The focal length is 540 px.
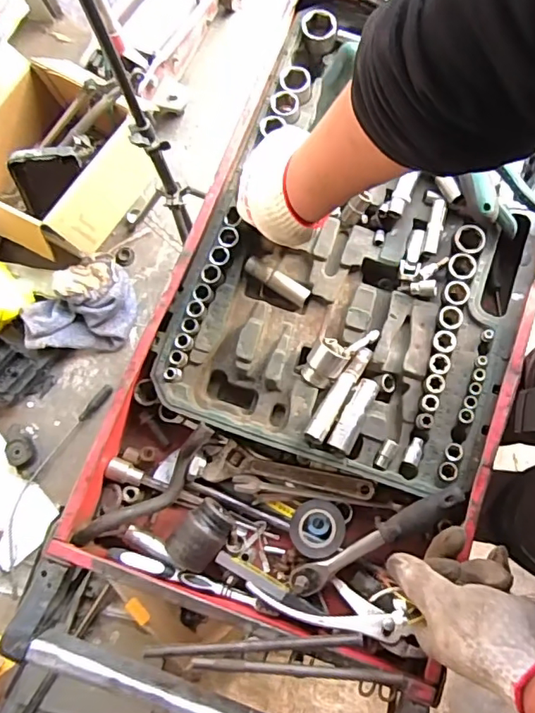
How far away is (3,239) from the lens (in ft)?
4.502

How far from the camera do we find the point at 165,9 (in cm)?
139.1

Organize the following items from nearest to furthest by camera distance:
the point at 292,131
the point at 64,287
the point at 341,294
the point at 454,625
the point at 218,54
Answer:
the point at 454,625 < the point at 292,131 < the point at 341,294 < the point at 64,287 < the point at 218,54

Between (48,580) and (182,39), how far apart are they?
1.382 metres

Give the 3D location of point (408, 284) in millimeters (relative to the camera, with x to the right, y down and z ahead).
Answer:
(158, -80, 577)

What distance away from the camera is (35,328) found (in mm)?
1306

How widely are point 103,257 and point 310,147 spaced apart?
1102 mm

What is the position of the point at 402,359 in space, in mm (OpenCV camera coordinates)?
(149, 3, 569)

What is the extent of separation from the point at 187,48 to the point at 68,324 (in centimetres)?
80.6

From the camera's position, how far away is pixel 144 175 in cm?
136.0

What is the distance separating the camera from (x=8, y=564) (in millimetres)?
1302

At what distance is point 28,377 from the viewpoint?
4.376 feet

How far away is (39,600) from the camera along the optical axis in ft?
1.709

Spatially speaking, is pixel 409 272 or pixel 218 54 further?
pixel 218 54

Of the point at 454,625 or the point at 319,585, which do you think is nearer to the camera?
the point at 454,625

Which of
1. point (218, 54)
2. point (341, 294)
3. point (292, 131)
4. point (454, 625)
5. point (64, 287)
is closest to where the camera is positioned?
point (454, 625)

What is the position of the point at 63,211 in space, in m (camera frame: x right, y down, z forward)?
(-0.447, -0.325, 1.231)

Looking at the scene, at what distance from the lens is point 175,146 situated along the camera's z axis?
146.0 cm

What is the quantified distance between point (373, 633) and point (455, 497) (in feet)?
0.508

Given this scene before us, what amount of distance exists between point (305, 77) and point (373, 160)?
30.9cm

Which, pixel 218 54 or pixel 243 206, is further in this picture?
pixel 218 54

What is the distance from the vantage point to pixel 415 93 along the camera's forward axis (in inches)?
11.60

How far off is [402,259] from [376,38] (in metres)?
0.305
